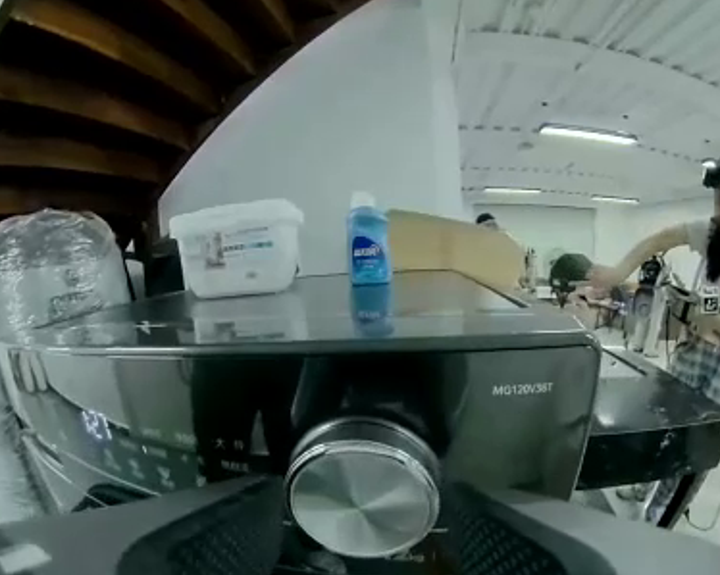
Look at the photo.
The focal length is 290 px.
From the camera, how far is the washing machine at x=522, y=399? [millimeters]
98 mm from the camera.
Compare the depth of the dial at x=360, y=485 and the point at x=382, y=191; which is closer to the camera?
That would be the dial at x=360, y=485.
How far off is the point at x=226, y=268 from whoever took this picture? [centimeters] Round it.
Depth: 34 cm.
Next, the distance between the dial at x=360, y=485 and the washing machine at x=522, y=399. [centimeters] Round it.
Roughly 7 cm in a straight line.
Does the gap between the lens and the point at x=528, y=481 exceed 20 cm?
no
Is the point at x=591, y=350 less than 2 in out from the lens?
no
